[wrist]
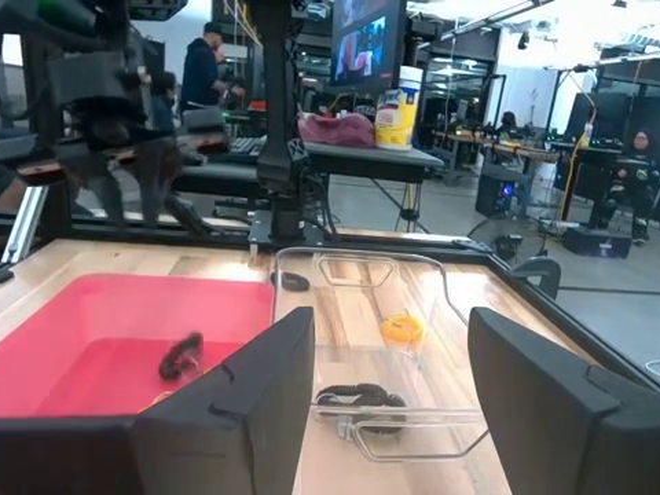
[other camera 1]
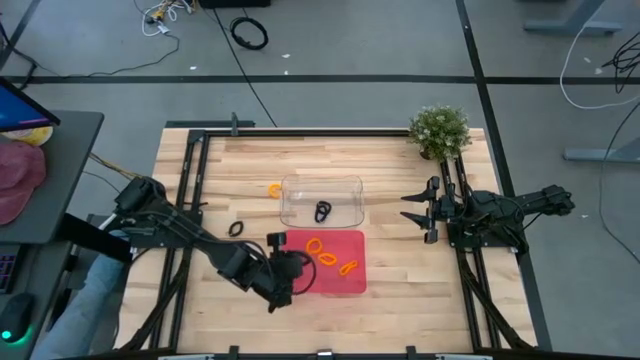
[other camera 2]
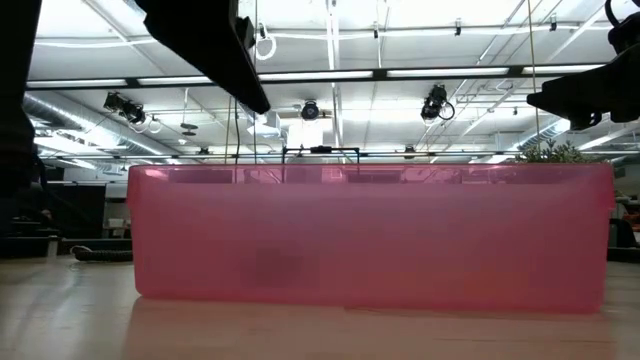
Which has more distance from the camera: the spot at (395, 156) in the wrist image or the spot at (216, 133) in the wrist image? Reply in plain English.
The spot at (395, 156) in the wrist image is further.
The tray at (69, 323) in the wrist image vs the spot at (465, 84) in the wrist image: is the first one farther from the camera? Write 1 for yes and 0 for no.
0
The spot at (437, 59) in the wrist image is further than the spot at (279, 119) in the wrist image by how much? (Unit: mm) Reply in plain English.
It's 4561 millimetres deeper.
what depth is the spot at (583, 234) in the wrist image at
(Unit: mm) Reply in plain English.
3729 millimetres from the camera.
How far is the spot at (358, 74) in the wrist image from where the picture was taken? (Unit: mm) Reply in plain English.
Depth: 1200 millimetres.
